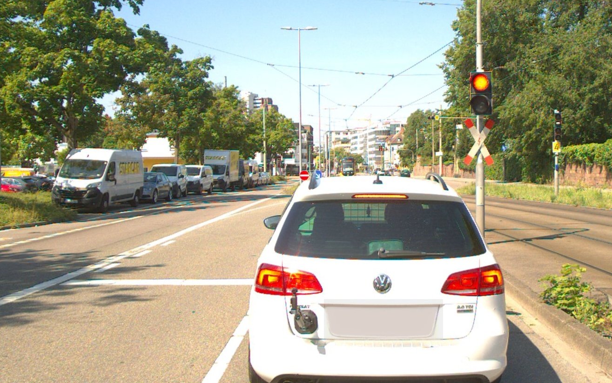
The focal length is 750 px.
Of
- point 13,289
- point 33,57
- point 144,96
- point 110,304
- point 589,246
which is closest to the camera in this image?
point 110,304

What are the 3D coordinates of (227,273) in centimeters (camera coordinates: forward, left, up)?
(1115, 114, -114)

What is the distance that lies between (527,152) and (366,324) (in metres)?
52.3

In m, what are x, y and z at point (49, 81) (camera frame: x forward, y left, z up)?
(37.76, 12.52, 5.13)

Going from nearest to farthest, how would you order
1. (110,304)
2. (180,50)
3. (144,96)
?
(110,304), (144,96), (180,50)

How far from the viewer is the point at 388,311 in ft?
14.5

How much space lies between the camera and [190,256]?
13339 millimetres

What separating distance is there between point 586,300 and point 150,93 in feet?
137

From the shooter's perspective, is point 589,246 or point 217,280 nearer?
point 217,280

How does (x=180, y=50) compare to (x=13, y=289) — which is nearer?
(x=13, y=289)

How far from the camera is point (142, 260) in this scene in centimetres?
1303

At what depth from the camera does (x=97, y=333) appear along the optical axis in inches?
283

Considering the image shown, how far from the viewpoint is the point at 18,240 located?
18.4 m

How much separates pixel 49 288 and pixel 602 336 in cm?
693

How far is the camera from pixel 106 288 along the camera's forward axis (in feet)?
32.5

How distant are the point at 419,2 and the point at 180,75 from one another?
3756 cm

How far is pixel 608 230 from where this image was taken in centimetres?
1574

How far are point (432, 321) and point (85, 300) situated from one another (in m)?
5.68

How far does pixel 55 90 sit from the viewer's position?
1325 inches

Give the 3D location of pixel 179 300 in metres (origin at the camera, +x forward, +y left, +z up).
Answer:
(8.85, 1.45, -1.20)

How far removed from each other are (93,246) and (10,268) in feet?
11.8

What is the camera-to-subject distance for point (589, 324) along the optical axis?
6545mm

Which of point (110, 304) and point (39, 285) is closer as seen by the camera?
point (110, 304)
